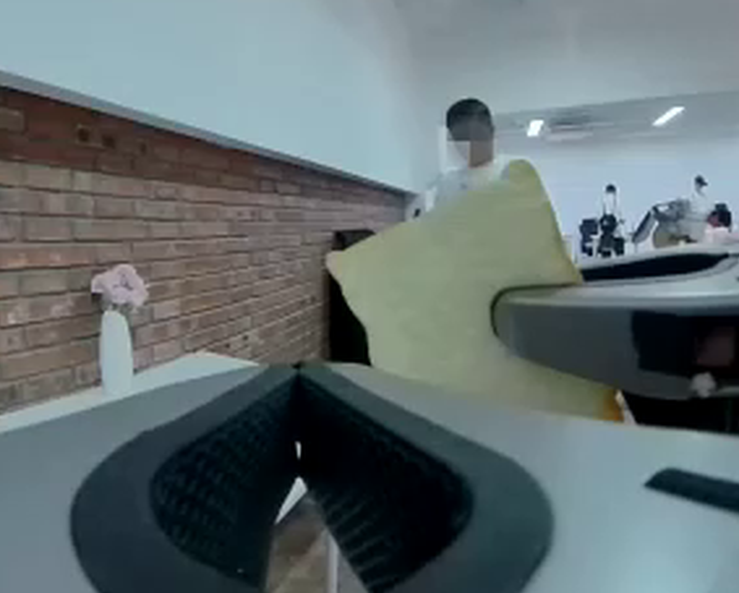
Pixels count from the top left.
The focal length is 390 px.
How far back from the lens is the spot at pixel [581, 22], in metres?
2.823 metres

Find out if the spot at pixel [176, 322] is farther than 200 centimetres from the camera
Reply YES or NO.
NO

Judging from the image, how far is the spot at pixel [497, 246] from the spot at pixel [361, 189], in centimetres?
237.4 centimetres

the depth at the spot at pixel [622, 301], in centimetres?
11.8 centimetres

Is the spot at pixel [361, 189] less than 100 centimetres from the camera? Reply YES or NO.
NO

